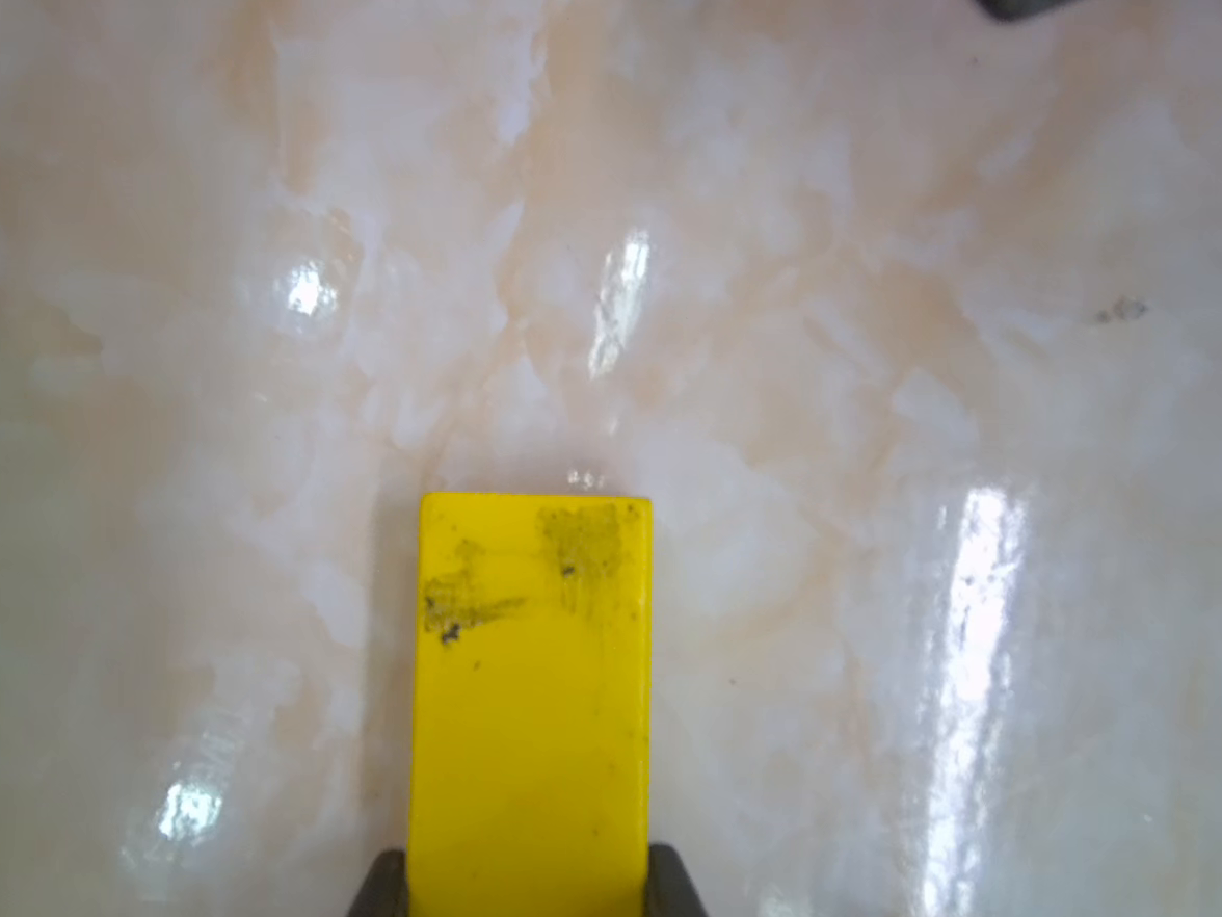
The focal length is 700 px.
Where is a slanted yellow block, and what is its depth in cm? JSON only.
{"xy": [529, 795], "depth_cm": 8.5}
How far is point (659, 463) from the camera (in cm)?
10.2
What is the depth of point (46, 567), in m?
0.11
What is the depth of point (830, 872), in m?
0.10
